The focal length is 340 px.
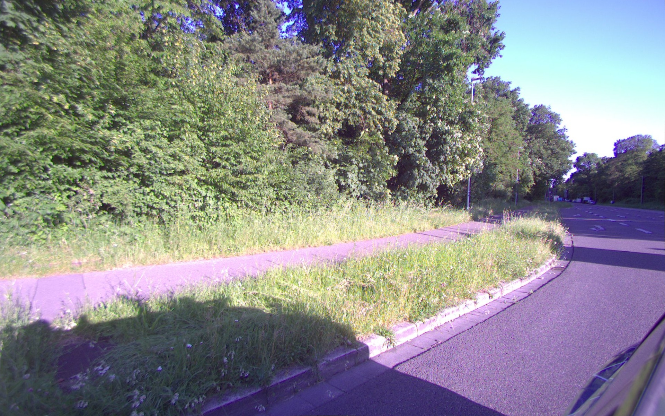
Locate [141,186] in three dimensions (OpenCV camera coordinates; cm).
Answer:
(-425, -39, 784)

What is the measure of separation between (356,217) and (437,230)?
377 centimetres

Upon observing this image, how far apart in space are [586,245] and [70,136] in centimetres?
1460

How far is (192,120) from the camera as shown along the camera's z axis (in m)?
8.80

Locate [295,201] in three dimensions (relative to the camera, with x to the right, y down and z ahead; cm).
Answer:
(-98, -7, 1056)

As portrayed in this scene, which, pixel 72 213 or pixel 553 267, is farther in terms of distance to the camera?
pixel 553 267

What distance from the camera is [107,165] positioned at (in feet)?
24.2

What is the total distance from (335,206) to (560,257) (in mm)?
6707

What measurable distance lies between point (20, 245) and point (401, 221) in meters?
11.1

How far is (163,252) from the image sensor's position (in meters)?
6.89

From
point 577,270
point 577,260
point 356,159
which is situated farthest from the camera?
point 356,159

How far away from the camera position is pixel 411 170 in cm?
1725

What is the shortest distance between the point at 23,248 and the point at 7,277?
1.48 metres

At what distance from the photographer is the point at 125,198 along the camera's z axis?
7.10 meters

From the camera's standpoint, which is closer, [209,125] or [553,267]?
[553,267]

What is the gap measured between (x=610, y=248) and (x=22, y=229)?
50.1 feet

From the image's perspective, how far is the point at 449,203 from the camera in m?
23.3

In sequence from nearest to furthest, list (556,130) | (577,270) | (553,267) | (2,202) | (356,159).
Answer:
1. (2,202)
2. (577,270)
3. (553,267)
4. (356,159)
5. (556,130)

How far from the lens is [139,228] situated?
7.66 metres

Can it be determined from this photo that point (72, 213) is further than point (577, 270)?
No

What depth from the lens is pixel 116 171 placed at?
756 centimetres

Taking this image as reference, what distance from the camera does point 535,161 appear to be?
60.8 metres

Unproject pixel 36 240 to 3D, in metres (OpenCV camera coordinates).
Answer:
(-5.38, 0.64, 6.34)
